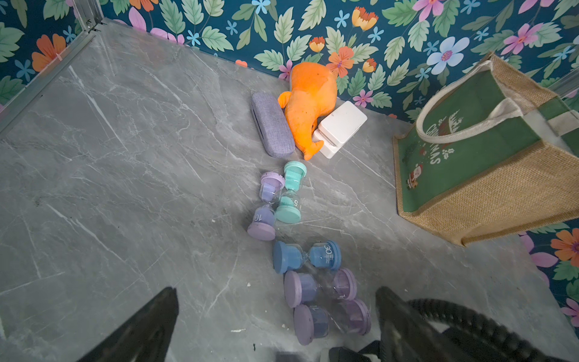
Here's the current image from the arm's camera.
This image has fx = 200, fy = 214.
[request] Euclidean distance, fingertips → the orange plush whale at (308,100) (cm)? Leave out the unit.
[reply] 40.0
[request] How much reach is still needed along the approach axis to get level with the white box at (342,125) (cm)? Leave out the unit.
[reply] 38.8
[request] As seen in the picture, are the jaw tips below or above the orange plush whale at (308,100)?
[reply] below
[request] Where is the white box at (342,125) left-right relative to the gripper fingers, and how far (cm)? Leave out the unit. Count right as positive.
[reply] 13.7
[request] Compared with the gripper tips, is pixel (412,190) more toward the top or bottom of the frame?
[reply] top
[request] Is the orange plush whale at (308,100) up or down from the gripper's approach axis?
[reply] up
